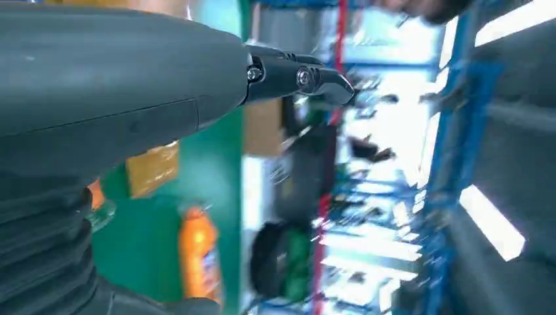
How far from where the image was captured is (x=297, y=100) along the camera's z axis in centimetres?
79.4

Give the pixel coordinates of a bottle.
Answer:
[200, 260]

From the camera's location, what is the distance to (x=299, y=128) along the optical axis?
32.19 inches
